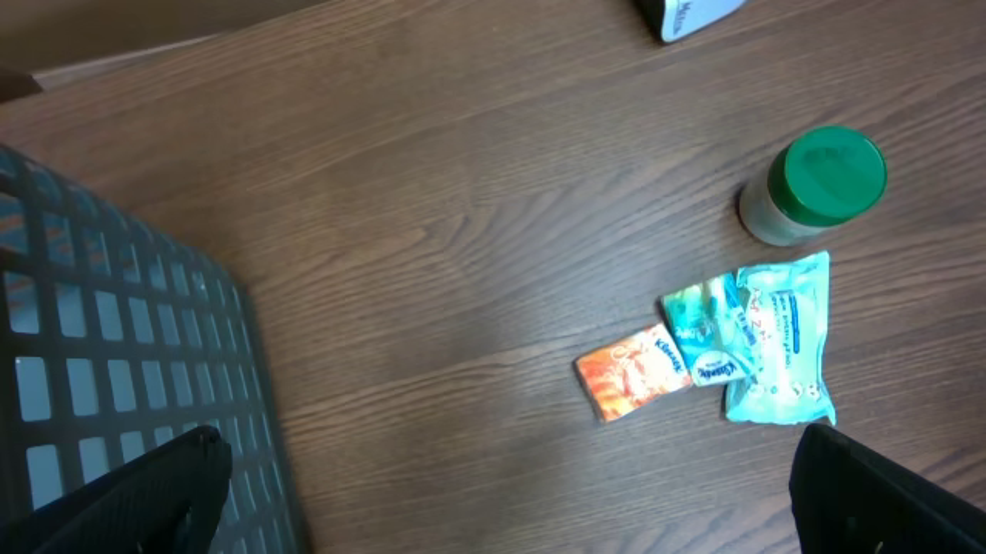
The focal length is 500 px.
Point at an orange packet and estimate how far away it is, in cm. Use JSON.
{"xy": [635, 370], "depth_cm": 37.4}
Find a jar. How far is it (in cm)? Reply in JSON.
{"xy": [820, 185], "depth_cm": 33.1}
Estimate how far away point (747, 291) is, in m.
0.376
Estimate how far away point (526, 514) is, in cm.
39.2
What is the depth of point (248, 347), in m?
0.397
